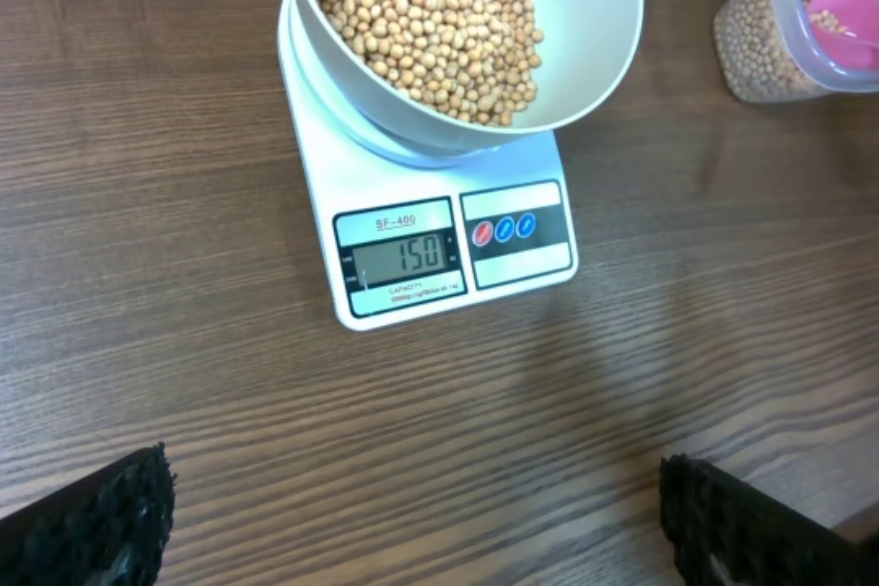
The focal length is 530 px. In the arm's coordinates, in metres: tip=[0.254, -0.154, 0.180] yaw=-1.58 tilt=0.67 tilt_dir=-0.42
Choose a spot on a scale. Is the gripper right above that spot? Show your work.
Scale: pixel (445, 225)
Where the gripper would land: (315, 410)
Error right in the image ~ 0.064 m
Error up in the image ~ 0.101 m
Image right, in the arm's axes = (cos(yaw), sin(yaw)) = (cos(-1.58), sin(-1.58)) = (-0.009, -1.000)
Image up, in the arm's axes = (-sin(yaw), cos(yaw)) = (1.000, -0.009)
Move = error right * image right + error up * image up = 0.064 * (-0.009, -1.000) + 0.101 * (1.000, -0.009) = (0.100, -0.065) m
Target = tip + move = (0.254, -0.154) + (0.100, -0.065) = (0.354, -0.219) m
Distance to move = sqrt(0.100**2 + (-0.065)**2) = 0.119 m
Lined up (within 0.02 m)? 0.119 >= 0.02, so no
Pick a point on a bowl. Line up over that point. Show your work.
Bowl: pixel (593, 26)
Where the gripper would land: (315, 410)
Error right in the image ~ 0.124 m
Error up in the image ~ 0.198 m
Image right, in the arm's axes = (cos(yaw), sin(yaw)) = (cos(-1.58), sin(-1.58)) = (-0.009, -1.000)
Image up, in the arm's axes = (-sin(yaw), cos(yaw)) = (1.000, -0.009)
Move = error right * image right + error up * image up = 0.124 * (-0.009, -1.000) + 0.198 * (1.000, -0.009) = (0.197, -0.126) m
Target = tip + move = (0.254, -0.154) + (0.197, -0.126) = (0.451, -0.280) m
Distance to move = sqrt(0.197**2 + (-0.126)**2) = 0.234 m
Already lined up (within 0.02 m)? 0.234 >= 0.02, so no
